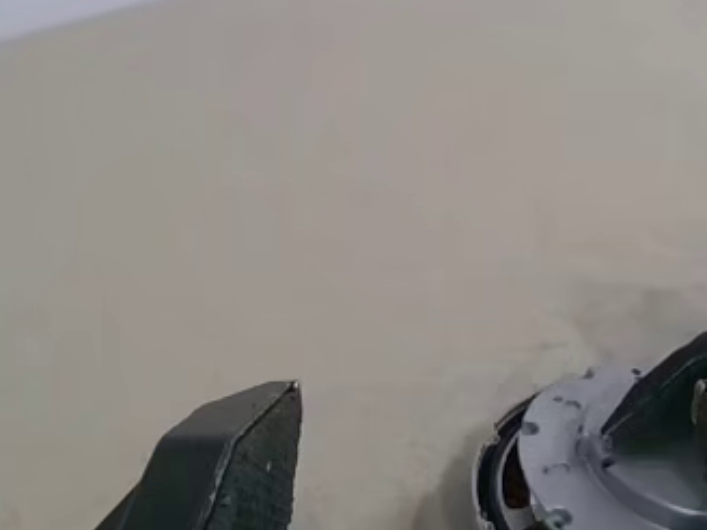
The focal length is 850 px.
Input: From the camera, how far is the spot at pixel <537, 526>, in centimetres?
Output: 21.0cm
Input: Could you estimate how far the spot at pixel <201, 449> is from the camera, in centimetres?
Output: 7.8cm
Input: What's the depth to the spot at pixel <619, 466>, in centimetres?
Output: 21.2cm
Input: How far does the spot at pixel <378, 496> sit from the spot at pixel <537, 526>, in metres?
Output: 0.062m
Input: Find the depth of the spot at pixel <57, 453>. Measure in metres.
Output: 0.287m
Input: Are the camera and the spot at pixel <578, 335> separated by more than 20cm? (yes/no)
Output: yes
